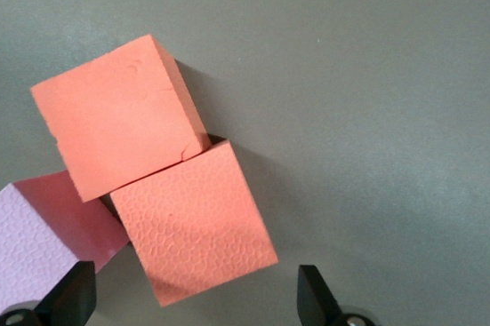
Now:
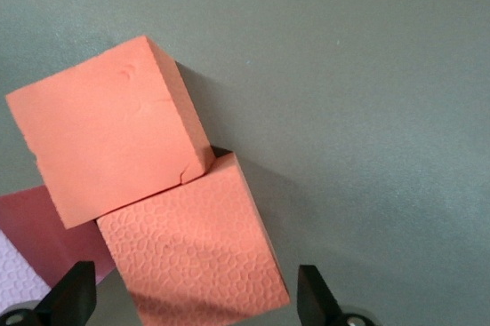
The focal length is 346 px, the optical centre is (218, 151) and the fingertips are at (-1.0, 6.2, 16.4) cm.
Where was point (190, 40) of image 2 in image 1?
[187, 40]
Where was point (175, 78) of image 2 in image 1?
[175, 73]
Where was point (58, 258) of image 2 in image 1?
[79, 231]
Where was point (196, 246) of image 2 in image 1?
[197, 214]
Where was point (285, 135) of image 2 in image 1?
[274, 123]
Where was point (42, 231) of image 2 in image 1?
[64, 208]
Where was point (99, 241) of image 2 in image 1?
[112, 217]
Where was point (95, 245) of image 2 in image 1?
[109, 221]
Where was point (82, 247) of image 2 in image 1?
[99, 222]
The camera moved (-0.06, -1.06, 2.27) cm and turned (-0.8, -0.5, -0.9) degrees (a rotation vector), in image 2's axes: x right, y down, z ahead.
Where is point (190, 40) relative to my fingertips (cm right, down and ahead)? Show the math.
Same point in image 1: (187, 40)
Lens distortion: small
Corrected for the turn = (187, 40) rotated by (0.8, 0.5, 0.9) degrees = (192, 34)
Parallax in y = 34 - 40 = -6 px, too small to triangulate
Depth: about 18.7 cm
Right of the camera = (x - centre x) * depth / focal length = (190 - 218) * 18.7 / 346 = -1.5 cm
Down from the camera = (y - centre y) * depth / focal length = (40 - 151) * 18.7 / 346 = -6.0 cm
From the fingertips = (right, down, depth) - fingertips = (-1.5, -6.0, 18.7) - (-1.0, 6.2, 16.4) = (-0.5, -12.2, 2.3) cm
Between the fingers? no
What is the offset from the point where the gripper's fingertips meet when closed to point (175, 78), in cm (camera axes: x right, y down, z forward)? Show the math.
Same point in image 1: (175, 73)
Lens distortion: small
Corrected for the turn = (175, 73) rotated by (0.8, 0.5, 0.9) degrees = (179, 67)
Parallax in y = 67 - 78 = -11 px
Pixels from centre = 67 - 151 = -84 px
Depth = (focal length * move down - pixels from centre * move ahead) / parallax = (346 * (-1.06) - (-84) * 2.27) / (-11) = (-366.76 - (-190.68)) / (-11) = -176.08 / (-11) = 16.0 cm
Right of the camera = (x - centre x) * depth / focal length = (175 - 218) * 16.0 / 346 = -2.0 cm
Down from the camera = (y - centre y) * depth / focal length = (78 - 151) * 16.0 / 346 = -3.4 cm
From the fingertips = (right, down, depth) - fingertips = (-2.0, -3.4, 16.0) - (-1.0, 6.2, 16.4) = (-1.0, -9.6, -0.4) cm
Between the fingers? no
